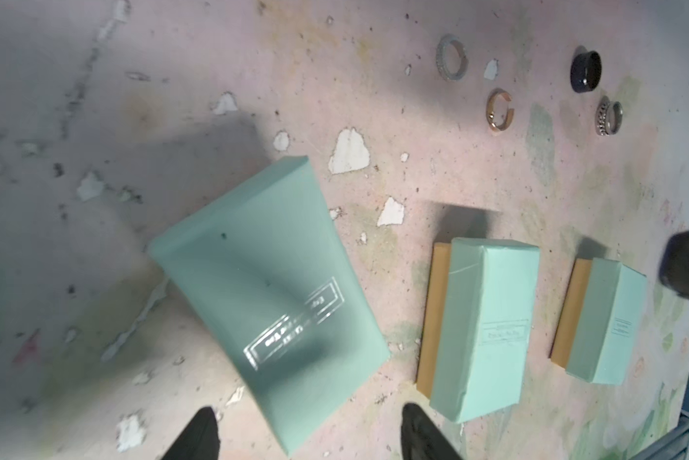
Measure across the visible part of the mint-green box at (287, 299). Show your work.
Actual size ≈ 4.5 cm
Edge pixels: (222, 346), (348, 258)
Size in pixels = √((348 - 222)² + (346 - 258)²) = 154 px
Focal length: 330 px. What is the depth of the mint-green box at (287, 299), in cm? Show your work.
Depth = focal length · actual size / size in pixels = 330 · 4.5 / 154 = 9.6 cm
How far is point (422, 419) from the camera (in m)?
0.085
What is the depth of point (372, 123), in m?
0.141
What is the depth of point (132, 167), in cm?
10.0
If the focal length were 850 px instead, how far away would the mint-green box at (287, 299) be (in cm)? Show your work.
Depth = focal length · actual size / size in pixels = 850 · 4.5 / 154 = 24.8 cm
